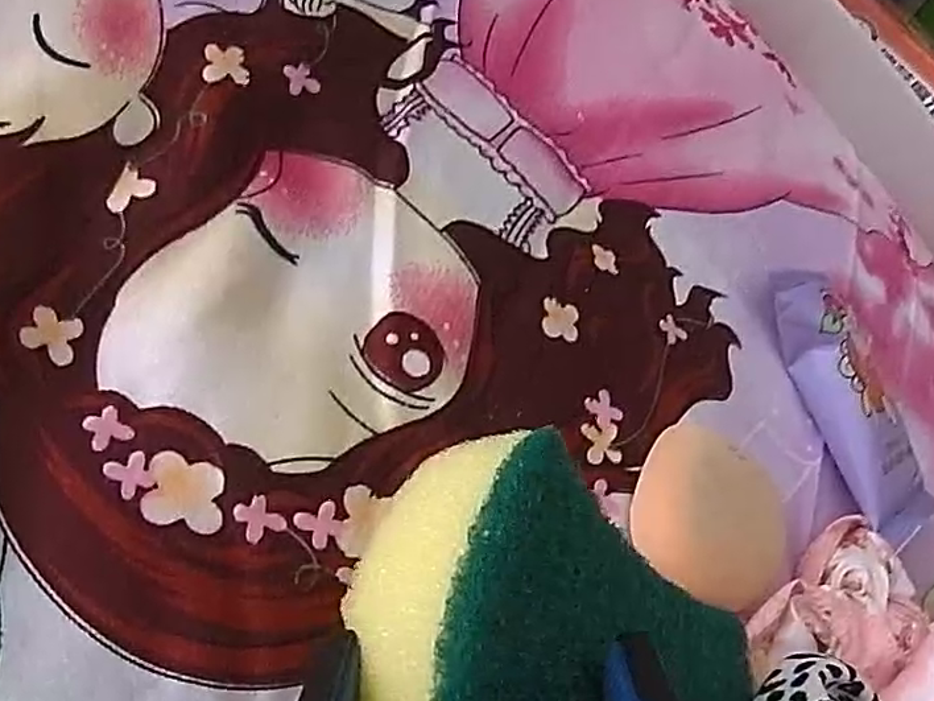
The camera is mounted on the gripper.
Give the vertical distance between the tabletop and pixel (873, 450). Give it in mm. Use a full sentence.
Relative to the tabletop, the height of pixel (873, 450) is 19 mm.
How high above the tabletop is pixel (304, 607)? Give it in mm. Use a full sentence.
Relative to the tabletop, the height of pixel (304, 607) is 0 mm.
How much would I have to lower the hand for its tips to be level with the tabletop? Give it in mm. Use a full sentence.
To bring its tips level with the tabletop, the hand must descend 35 mm.
